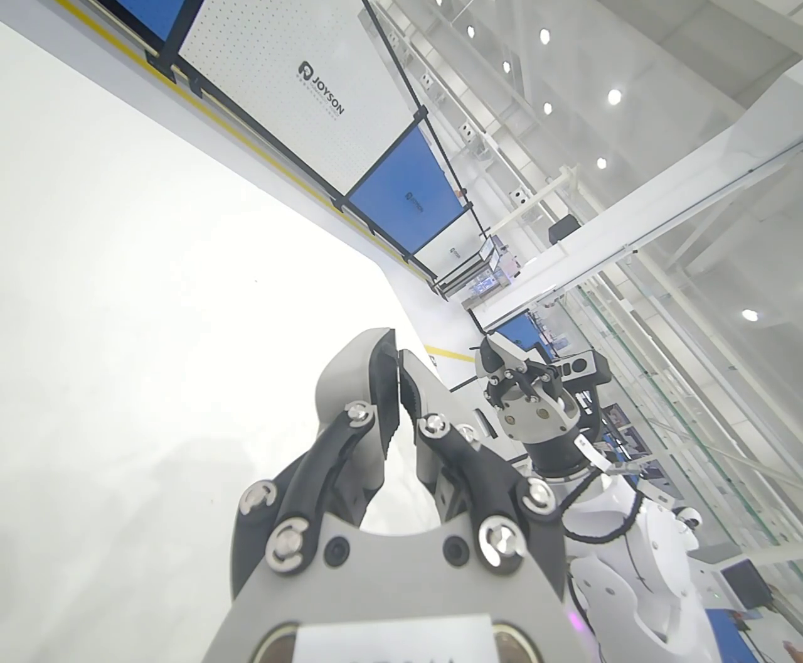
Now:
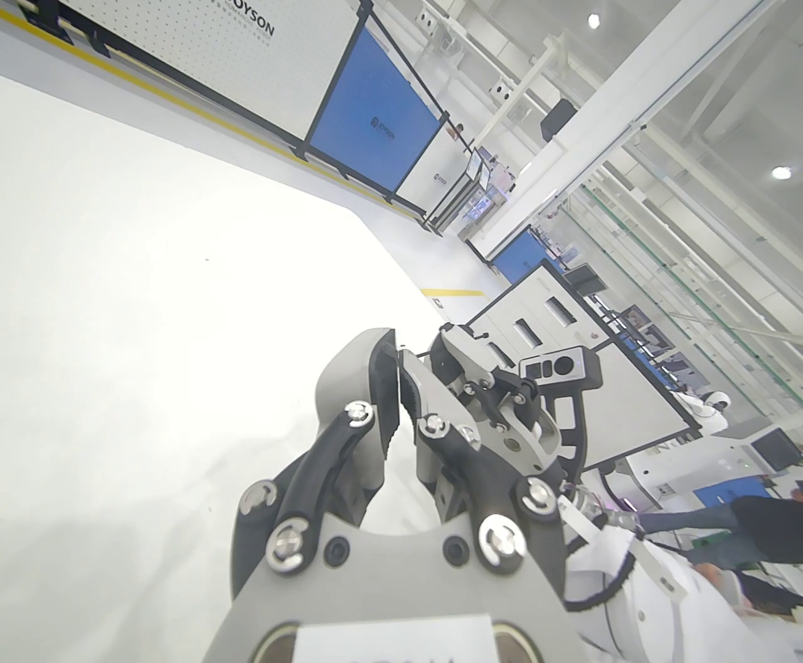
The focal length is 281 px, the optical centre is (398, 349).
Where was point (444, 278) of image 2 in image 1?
[442, 339]
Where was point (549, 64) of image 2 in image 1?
[562, 186]
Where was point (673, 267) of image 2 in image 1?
[654, 376]
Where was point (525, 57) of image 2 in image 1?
[543, 176]
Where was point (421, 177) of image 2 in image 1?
[439, 247]
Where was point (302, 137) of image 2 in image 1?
[344, 193]
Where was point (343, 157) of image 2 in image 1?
[374, 217]
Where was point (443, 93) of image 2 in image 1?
[470, 187]
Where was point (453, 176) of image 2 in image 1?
[467, 253]
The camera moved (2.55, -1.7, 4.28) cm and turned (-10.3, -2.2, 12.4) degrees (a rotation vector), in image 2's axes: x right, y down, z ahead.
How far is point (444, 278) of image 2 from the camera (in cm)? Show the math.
In image 1: (442, 339)
Lens distortion: small
Corrected for the turn = (442, 339) rotated by (10.3, 2.2, -12.4) degrees = (446, 277)
Parallax in x = 446 - 444 = 2 px, too small to triangulate
Estimated depth: about 267.5 cm
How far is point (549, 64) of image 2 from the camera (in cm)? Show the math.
In image 1: (562, 186)
Lens distortion: small
Corrected for the turn = (562, 186) rotated by (10.3, 2.2, -12.4) degrees = (551, 64)
Parallax in x = 551 - 549 = 2 px, too small to triangulate
Estimated depth: about 357.4 cm
